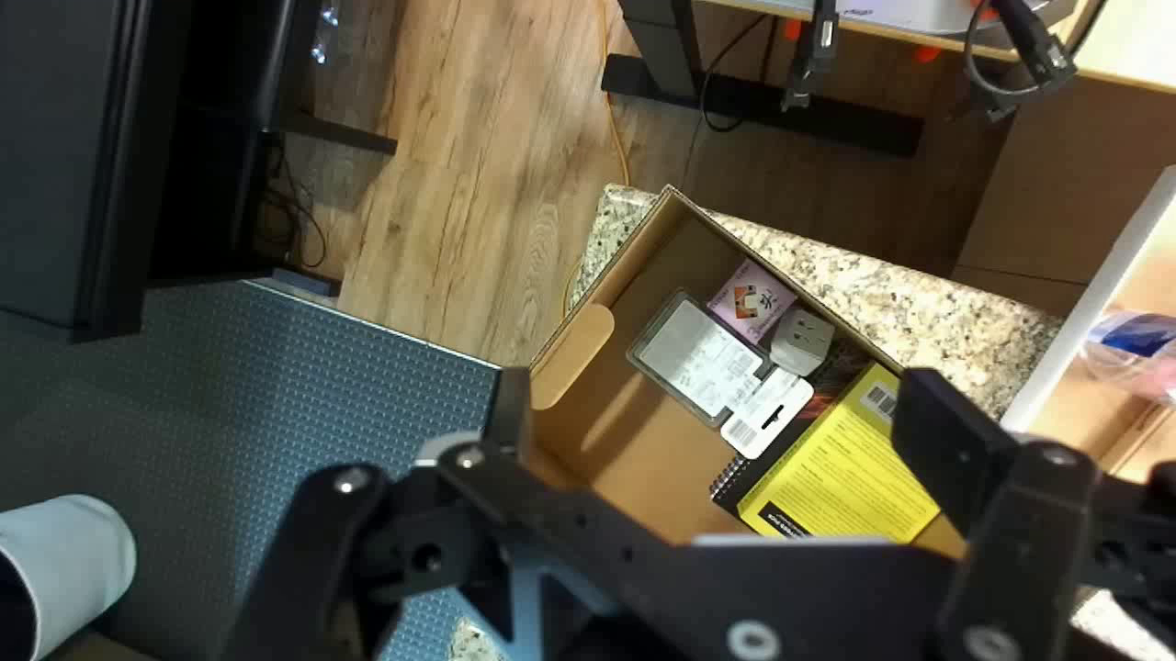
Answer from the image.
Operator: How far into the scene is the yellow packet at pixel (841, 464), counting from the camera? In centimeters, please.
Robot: Looks like 67.0 cm.
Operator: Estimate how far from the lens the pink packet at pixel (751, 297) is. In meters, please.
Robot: Around 0.643 m.
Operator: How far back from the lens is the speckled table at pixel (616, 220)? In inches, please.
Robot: Around 27.9 in.
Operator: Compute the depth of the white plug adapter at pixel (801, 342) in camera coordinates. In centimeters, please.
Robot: Its depth is about 65.1 cm.
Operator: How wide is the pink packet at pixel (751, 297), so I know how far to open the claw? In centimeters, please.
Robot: 6.0 cm or so.
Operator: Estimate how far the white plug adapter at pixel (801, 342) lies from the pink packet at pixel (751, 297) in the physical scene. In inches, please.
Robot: Close to 2.6 in.
